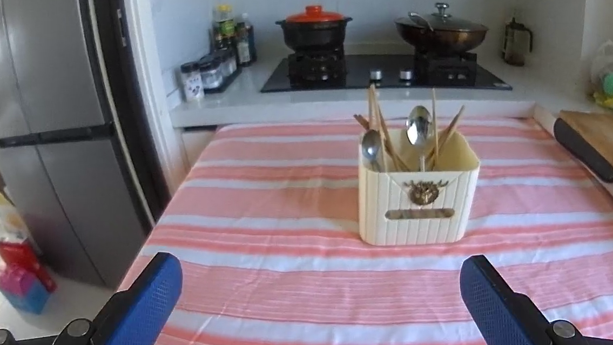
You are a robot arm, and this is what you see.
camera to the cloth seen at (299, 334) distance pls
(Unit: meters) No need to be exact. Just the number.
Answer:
0.34
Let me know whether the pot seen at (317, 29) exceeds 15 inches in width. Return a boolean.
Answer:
false
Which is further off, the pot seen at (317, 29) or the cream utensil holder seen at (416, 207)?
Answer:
pot
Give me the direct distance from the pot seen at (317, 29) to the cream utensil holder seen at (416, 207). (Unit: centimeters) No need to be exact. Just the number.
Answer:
72
